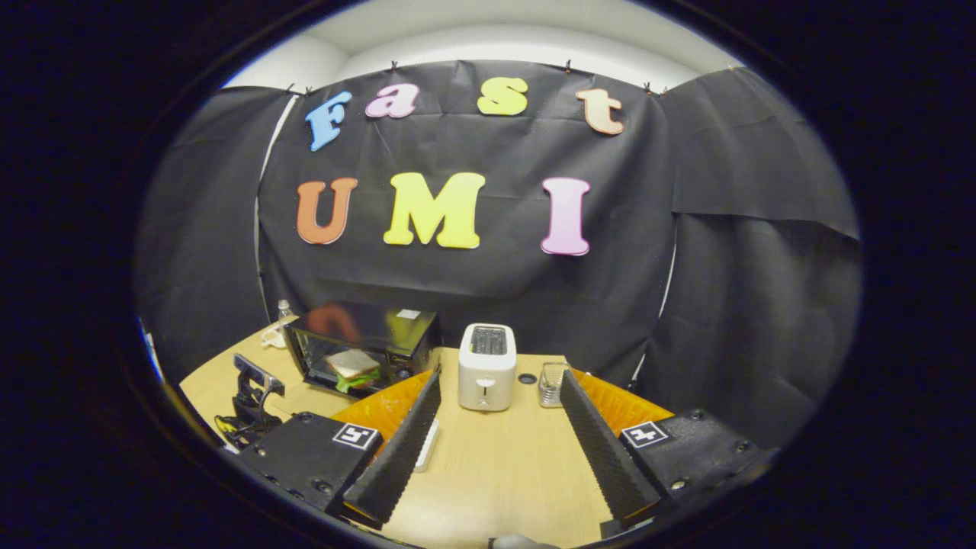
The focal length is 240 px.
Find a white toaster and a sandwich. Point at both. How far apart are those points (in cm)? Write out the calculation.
White toaster: at (486, 357), depth ≈ 49.1 cm
Sandwich: at (354, 367), depth ≈ 49.9 cm
Offset in the image plane ≈ 33.3 cm
Depth offset = 49.9 − 49.1 = 0.8 cm
Distance = √(offset in the image plane² + depth offset²) = √(33.3² + 0.8²) = 33.3 cm
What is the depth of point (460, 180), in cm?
78.6
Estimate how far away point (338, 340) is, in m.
0.42
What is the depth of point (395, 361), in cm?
42.2
